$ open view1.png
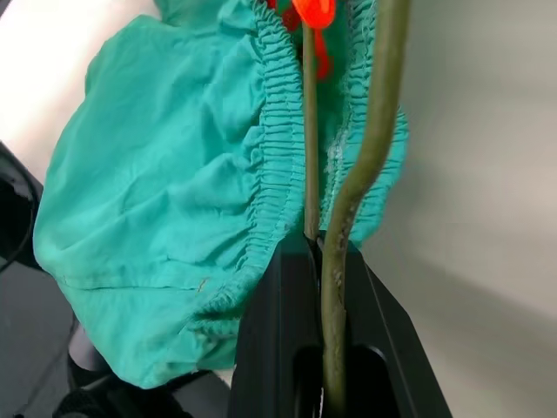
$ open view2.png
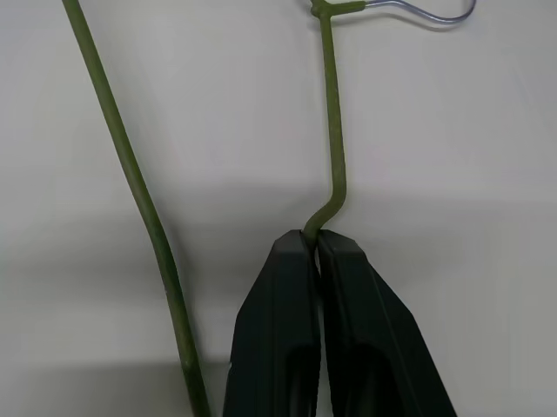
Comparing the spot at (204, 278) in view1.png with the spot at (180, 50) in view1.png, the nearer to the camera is the spot at (204, 278) in view1.png.
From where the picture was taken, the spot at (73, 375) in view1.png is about 379 millimetres away.
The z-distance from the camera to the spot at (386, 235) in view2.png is 102 millimetres.
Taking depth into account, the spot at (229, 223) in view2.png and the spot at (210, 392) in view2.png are 44 millimetres apart.
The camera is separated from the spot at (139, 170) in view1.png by 184 millimetres.
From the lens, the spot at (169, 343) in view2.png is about 86 millimetres away.
